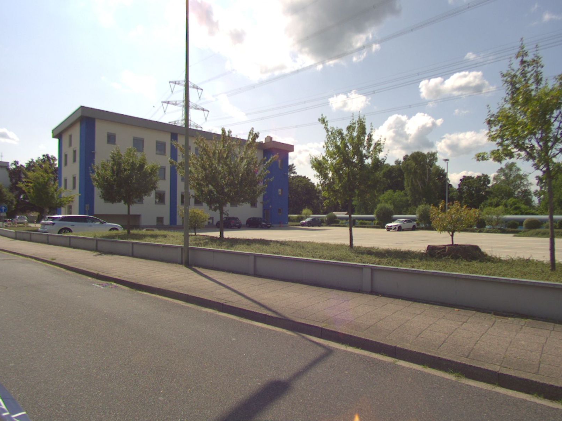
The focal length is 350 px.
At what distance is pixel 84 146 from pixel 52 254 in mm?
30238

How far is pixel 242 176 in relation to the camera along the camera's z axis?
13.2 metres

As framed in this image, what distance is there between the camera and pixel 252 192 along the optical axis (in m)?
13.3

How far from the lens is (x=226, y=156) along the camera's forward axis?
48.4 feet

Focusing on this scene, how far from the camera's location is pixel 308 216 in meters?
56.9

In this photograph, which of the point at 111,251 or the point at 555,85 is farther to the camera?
the point at 111,251

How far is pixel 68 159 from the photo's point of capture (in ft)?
134

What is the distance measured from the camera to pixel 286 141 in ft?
182

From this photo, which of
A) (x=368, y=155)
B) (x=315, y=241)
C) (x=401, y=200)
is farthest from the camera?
(x=401, y=200)

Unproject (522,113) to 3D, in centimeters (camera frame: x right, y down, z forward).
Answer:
(419, -163, 623)

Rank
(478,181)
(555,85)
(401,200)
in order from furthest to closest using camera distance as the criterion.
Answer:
(478,181)
(401,200)
(555,85)

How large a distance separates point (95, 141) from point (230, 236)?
113ft

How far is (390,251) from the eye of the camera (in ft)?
23.1

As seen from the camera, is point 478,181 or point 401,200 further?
point 478,181

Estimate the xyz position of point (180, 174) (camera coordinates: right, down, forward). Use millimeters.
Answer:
(-13134, -4554, 45004)

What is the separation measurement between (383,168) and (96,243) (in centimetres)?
1085

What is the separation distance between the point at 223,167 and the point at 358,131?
5806 mm

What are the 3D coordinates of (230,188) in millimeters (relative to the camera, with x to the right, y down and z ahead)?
(-1931, -822, 13368)

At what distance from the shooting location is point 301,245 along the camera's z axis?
24.8 feet

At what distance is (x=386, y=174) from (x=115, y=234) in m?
9.92

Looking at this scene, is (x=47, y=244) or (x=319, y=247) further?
(x=47, y=244)

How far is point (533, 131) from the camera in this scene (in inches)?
247

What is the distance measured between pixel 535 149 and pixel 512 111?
0.89 metres
